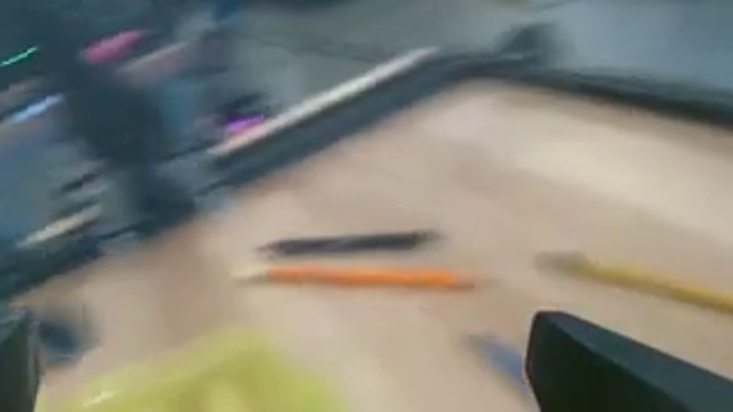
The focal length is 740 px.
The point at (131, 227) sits 725mm from the camera.
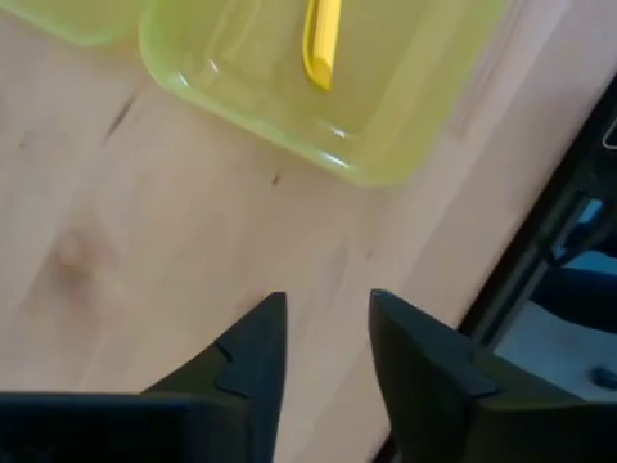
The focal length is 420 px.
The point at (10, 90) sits 196mm from the camera.
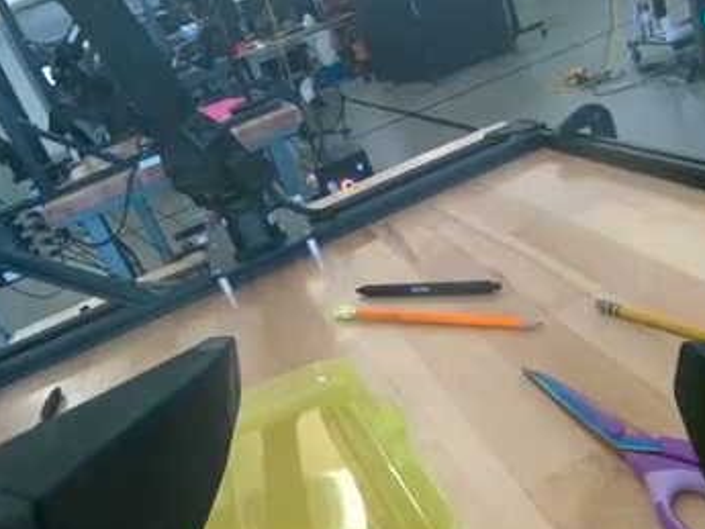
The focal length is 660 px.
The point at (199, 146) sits 692mm from the camera.
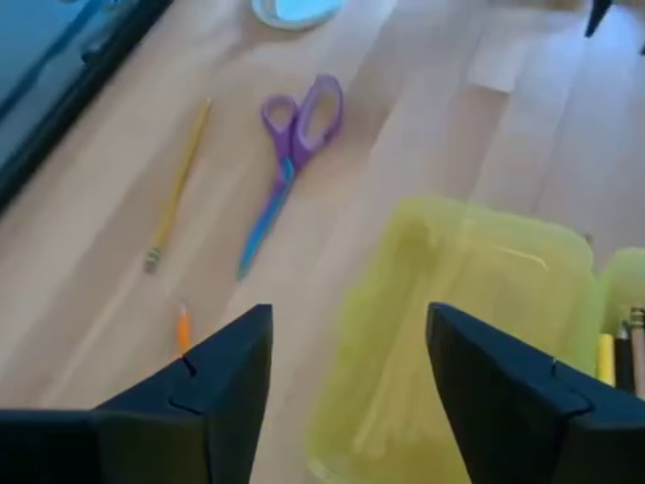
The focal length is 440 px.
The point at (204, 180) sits 392mm from the camera.
